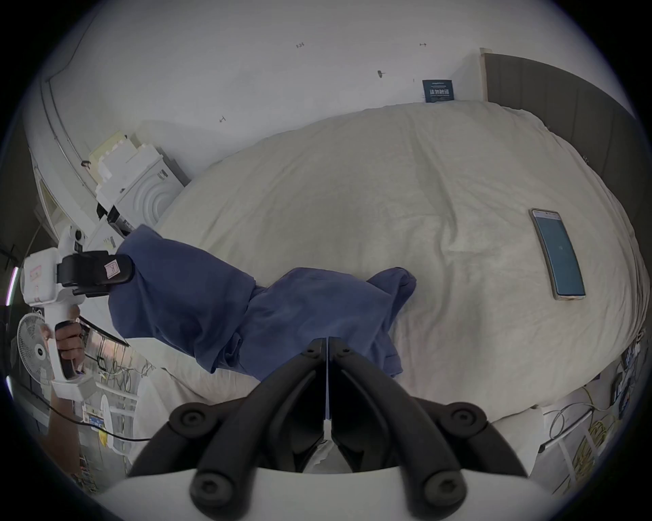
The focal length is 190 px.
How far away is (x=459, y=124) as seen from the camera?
1.307 feet

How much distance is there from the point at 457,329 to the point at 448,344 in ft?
0.065

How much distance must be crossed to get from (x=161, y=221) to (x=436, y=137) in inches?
53.26

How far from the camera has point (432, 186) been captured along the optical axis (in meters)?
0.294

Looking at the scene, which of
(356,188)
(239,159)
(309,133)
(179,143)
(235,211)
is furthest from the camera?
(179,143)

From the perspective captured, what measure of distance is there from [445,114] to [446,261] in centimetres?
64.9

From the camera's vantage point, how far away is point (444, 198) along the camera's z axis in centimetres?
26.9

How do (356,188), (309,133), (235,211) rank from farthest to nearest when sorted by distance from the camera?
(309,133)
(235,211)
(356,188)

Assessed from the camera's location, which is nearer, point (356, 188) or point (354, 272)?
point (354, 272)

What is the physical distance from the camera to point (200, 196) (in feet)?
2.375

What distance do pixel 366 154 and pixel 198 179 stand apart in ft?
3.684

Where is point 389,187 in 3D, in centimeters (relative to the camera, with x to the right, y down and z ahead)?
(11.8, -13.6, 32.9)

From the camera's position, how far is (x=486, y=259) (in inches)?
7.75

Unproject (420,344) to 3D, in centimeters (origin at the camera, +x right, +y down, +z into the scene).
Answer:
(10.2, 9.0, 17.9)

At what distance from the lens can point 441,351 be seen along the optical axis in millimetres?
166

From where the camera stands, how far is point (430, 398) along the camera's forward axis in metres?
0.143

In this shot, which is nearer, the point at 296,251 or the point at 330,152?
the point at 296,251

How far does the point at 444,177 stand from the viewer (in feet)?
0.973

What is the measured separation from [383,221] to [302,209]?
0.541 ft

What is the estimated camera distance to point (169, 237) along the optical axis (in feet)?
2.000

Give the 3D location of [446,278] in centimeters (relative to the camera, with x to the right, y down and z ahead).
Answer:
(14.9, 2.2, 20.7)

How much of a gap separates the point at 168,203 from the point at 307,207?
138.7 cm

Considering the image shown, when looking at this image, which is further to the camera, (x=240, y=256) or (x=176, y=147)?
(x=176, y=147)
